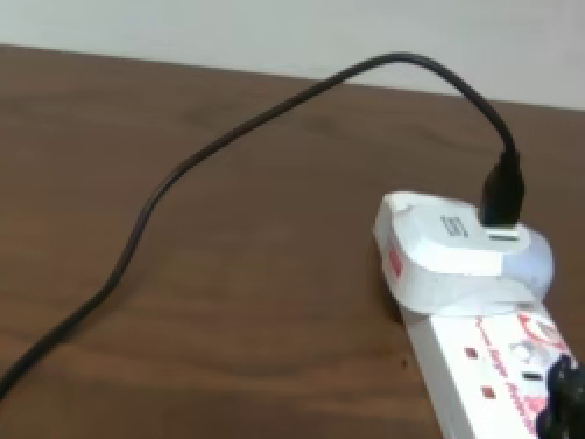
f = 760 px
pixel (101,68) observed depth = 22.8 in
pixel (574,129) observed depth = 25.0 in
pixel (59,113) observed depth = 19.8 in
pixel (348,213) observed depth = 18.1 in
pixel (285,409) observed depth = 12.8 in
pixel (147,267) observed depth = 15.2 in
